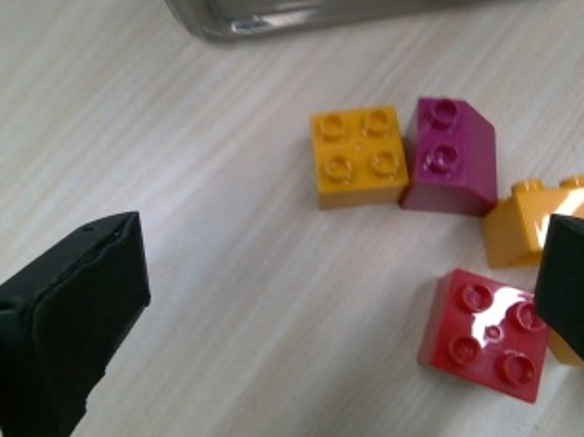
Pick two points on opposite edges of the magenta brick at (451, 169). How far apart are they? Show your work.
Physical size ≈ 3.9 cm
Edge pixels: (448, 210), (458, 100)
Size in the image = √((458 - 448)² + (210 - 100)²) = 110 px
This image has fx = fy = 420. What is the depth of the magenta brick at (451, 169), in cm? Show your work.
Depth = focal length × physical size / size in the image = 420 × 3.9 / 110 = 14.9 cm
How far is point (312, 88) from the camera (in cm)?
17.9
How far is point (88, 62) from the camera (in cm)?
19.0
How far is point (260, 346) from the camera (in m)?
0.147
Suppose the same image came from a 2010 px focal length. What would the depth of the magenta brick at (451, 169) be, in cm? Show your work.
Depth = focal length × physical size / size in the image = 2010 × 3.9 / 110 = 71.3 cm
